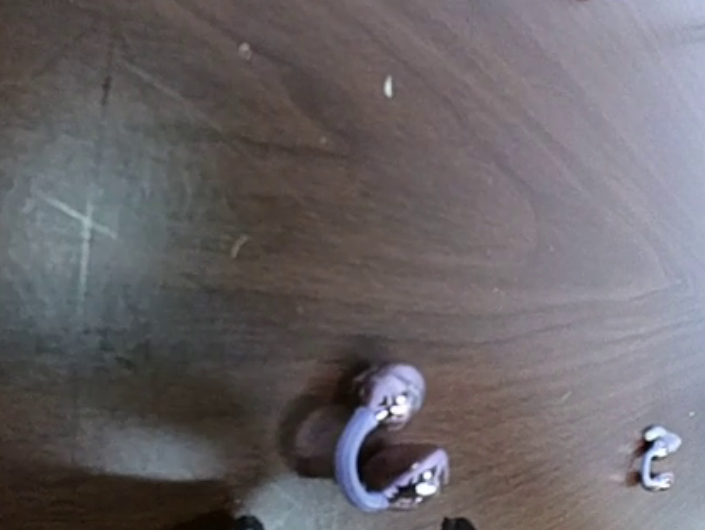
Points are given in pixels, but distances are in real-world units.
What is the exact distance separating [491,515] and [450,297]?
2.83 inches

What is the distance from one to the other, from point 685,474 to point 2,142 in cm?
47.2

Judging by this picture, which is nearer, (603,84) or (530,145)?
(530,145)

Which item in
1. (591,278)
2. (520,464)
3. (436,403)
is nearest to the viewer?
(436,403)

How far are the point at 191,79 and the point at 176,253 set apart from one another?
29 mm

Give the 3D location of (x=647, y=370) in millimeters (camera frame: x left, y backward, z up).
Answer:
(-156, -273, -56)

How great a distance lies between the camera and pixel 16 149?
6.9 centimetres

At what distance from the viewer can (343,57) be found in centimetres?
11.4

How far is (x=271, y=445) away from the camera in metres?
0.10

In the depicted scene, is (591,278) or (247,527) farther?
(591,278)

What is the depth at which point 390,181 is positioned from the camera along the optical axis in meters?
0.12

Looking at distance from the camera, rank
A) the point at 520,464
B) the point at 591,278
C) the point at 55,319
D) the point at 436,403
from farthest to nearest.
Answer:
the point at 591,278 > the point at 520,464 > the point at 436,403 > the point at 55,319

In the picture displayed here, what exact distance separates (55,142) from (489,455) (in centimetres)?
13.7

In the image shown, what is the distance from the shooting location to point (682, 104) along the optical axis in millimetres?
348

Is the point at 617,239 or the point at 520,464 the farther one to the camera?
the point at 617,239

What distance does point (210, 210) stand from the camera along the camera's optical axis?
0.09m

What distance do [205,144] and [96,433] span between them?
49 mm

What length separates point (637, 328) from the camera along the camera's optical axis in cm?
25.6

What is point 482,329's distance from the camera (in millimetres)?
151

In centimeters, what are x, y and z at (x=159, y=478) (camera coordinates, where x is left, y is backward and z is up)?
(3.1, -8.5, -3.4)

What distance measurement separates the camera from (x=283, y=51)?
10.3 centimetres

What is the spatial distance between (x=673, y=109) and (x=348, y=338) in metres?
0.32

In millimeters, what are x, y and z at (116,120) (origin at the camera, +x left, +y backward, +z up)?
(36, -80, 22)
